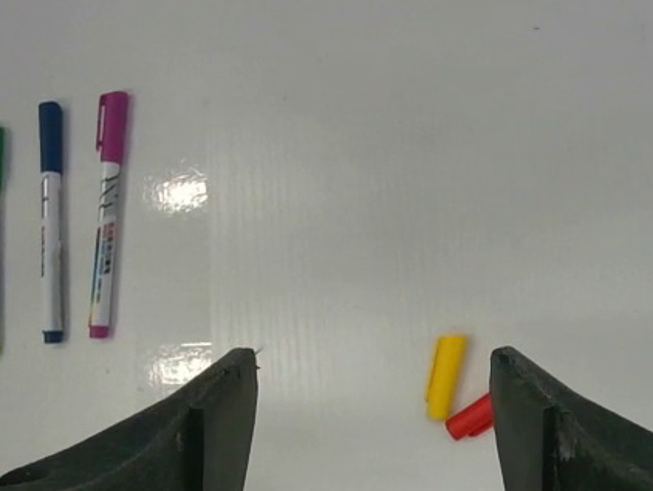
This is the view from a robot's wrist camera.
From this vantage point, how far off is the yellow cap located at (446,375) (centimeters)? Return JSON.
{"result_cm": 28.0}
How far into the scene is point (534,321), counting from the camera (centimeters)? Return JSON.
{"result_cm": 27.8}
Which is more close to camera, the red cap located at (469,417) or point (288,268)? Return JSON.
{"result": "red cap located at (469,417)"}
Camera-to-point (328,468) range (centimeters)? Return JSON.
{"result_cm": 30.0}
